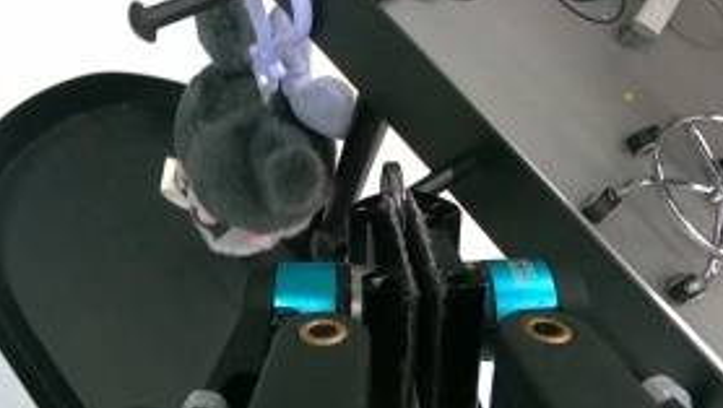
the spot at (706, 165) depth value (centimetres) = 113
line length the black peg at (191, 1) to the dark rack bar at (414, 76) (centimetres) = 5
estimated depth of the dark rack bar at (414, 76) (centimetres) = 13
foreground pick, the black peg at (191, 1) vs the plush toy at (245, 165) = black peg
estimated depth of the spot at (407, 6) (centimetres) = 131
distance the spot at (500, 27) to the spot at (674, 16) (centimetres) = 49
closest between the spot at (74, 341) and the spot at (646, 191) = spot at (74, 341)
